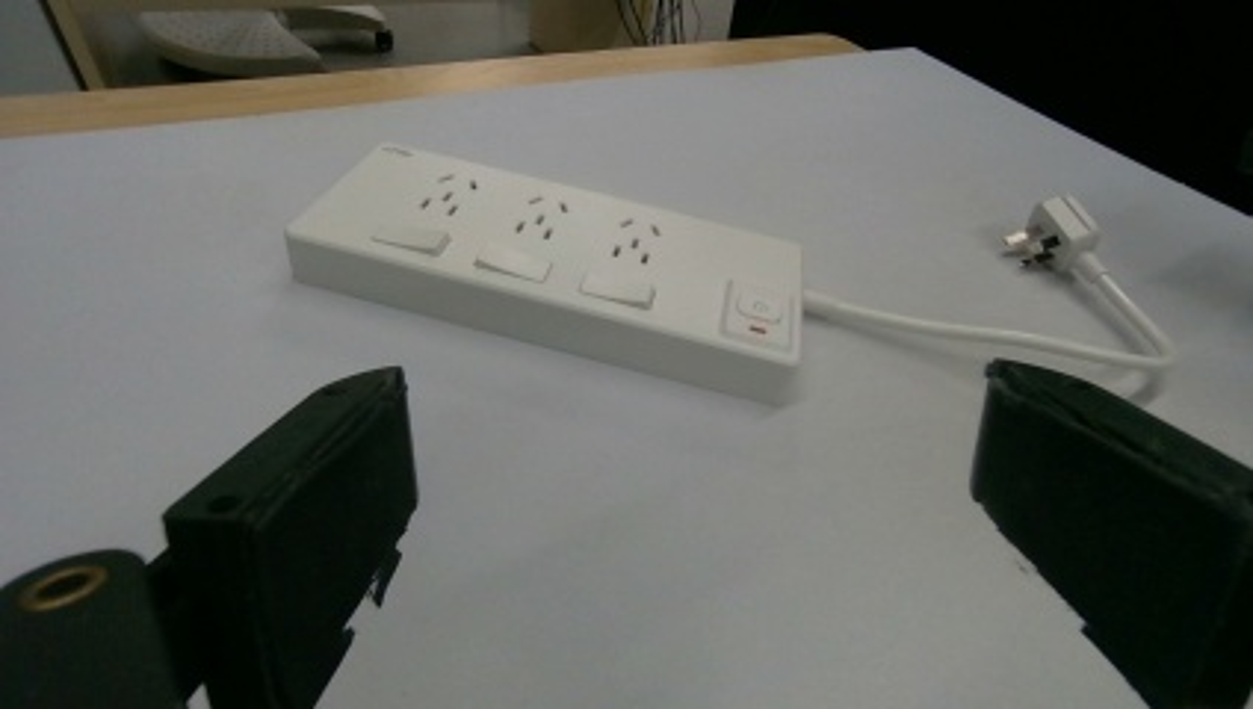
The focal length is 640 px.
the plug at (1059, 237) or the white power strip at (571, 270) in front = white power strip
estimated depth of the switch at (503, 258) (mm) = 263
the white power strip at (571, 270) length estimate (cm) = 21
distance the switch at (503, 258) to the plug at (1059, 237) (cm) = 31
